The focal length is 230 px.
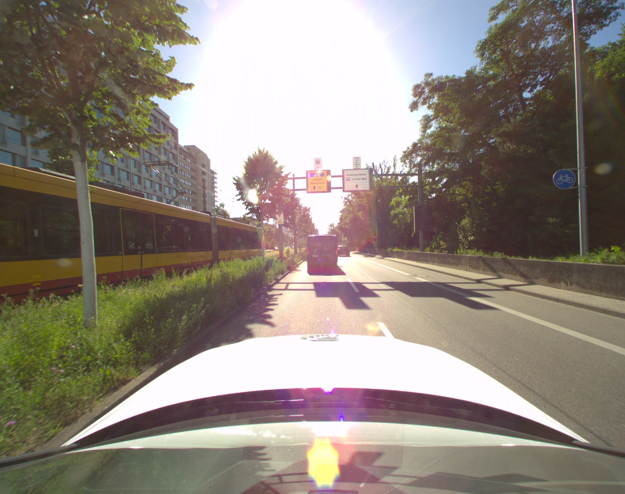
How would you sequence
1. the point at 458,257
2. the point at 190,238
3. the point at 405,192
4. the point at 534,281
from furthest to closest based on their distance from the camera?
the point at 405,192 → the point at 190,238 → the point at 458,257 → the point at 534,281

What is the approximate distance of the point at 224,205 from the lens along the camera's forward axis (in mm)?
34014

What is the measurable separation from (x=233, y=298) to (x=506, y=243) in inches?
497

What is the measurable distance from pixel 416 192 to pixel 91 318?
21161 millimetres

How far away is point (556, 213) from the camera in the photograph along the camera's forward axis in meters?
8.44

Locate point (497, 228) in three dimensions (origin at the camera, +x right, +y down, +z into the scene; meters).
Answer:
(9.27, -0.85, 12.02)

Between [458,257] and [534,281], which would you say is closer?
[534,281]

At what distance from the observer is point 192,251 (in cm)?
1167

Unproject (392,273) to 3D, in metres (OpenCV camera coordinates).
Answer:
(3.82, 1.41, 11.88)

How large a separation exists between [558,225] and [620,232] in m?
1.40

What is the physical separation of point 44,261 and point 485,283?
13309mm

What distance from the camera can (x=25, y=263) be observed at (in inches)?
209

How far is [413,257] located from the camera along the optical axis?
18.7 m

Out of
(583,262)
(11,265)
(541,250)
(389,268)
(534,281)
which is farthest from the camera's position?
(389,268)

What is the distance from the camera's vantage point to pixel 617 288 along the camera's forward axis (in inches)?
223

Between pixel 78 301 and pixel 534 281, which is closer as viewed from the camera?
pixel 78 301

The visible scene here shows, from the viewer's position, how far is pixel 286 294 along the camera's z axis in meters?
7.19

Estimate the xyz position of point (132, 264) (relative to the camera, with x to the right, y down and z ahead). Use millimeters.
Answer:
(-6423, 643, 8139)

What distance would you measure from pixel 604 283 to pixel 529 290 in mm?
1484

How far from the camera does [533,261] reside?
7920 mm

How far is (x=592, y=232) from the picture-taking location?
300 inches

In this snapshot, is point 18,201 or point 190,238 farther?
point 190,238

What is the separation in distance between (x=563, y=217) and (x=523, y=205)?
2060 mm
